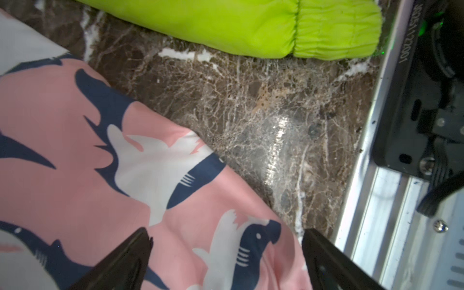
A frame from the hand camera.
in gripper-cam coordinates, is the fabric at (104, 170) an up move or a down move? Up.
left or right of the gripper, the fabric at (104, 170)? Left.
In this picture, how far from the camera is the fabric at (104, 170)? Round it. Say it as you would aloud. Five inches.
